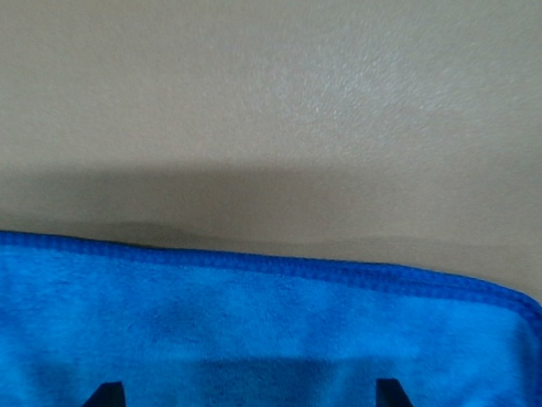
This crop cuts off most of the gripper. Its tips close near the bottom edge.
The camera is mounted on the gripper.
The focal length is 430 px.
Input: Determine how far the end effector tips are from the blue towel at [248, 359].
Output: My estimate: 1.3 cm.
